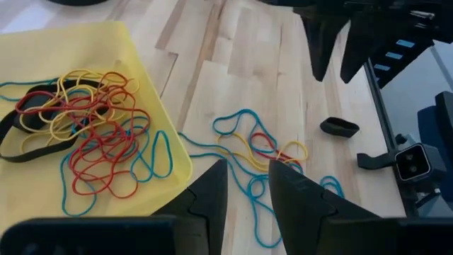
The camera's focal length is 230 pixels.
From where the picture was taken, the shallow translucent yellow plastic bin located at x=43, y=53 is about 31 cm away.
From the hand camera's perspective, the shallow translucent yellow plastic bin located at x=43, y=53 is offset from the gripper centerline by 5 cm up.
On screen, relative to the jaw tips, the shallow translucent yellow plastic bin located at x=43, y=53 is higher.
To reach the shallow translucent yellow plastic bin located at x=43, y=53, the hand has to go left.
